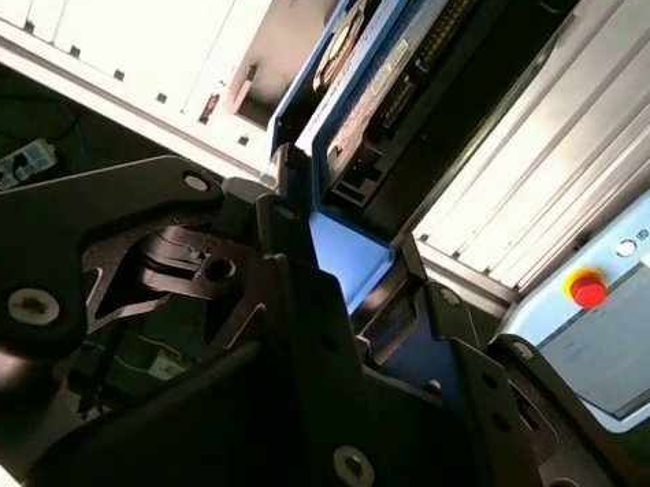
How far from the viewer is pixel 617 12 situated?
1.427ft

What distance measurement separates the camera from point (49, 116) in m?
1.282

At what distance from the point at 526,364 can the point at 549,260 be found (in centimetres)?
46.7

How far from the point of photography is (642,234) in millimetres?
499

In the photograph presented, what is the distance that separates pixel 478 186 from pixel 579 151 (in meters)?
0.091

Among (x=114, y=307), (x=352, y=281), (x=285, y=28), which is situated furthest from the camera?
(x=285, y=28)

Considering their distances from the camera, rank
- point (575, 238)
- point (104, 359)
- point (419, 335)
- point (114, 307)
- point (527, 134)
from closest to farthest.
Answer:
point (114, 307)
point (419, 335)
point (527, 134)
point (575, 238)
point (104, 359)

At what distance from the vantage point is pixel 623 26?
0.441m

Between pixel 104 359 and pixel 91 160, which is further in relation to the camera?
pixel 104 359

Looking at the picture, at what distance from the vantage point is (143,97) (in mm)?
456

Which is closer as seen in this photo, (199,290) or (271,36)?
(199,290)

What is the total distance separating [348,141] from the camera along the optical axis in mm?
141

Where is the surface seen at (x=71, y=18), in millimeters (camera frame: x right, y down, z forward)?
(-204, -181, 420)

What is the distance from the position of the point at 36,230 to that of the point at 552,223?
0.525 m

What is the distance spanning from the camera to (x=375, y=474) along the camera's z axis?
6.9 centimetres

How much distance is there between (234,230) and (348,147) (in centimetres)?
4.2

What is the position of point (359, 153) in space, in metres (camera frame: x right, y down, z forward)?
(0.008, -0.022, 0.135)

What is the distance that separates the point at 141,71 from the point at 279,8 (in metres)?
0.128

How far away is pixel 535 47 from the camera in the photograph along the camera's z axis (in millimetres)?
118

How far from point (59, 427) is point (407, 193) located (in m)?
0.095

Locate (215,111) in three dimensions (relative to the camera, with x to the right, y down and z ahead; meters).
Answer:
(-0.096, -0.115, 0.466)

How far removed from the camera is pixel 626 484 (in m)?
0.099
